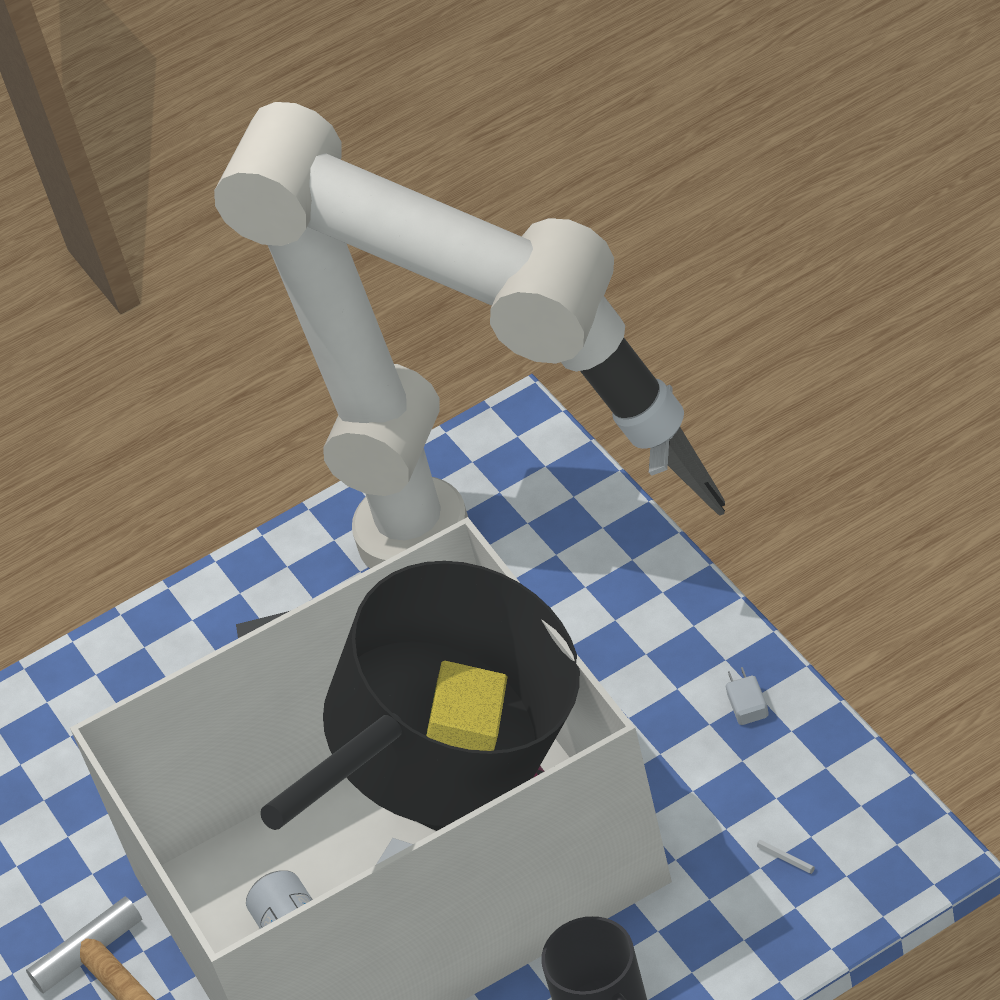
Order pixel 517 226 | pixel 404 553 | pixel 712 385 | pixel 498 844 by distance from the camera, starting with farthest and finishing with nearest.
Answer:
pixel 517 226, pixel 712 385, pixel 404 553, pixel 498 844

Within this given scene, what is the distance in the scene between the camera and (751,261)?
14.684ft

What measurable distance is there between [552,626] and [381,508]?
38.2 cm

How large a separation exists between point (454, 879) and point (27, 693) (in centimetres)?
62.8

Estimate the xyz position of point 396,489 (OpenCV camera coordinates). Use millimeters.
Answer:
(-98, -10, 2980)

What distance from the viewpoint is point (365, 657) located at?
2.752 metres

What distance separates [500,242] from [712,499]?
1.135ft

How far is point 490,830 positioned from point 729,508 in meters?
1.613

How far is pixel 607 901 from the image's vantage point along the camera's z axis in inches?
107.83

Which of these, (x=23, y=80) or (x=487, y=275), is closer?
(x=487, y=275)

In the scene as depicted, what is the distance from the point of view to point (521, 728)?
275.1cm

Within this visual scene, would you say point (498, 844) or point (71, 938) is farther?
point (71, 938)

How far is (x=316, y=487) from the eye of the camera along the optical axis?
4324 mm

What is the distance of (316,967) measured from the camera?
2.595 m

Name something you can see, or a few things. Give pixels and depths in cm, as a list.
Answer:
- sponge (467, 707): 268.9 cm

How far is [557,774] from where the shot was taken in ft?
8.521

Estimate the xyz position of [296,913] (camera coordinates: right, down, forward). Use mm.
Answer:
(-165, 336, 2542)

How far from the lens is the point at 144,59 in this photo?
5.053 meters
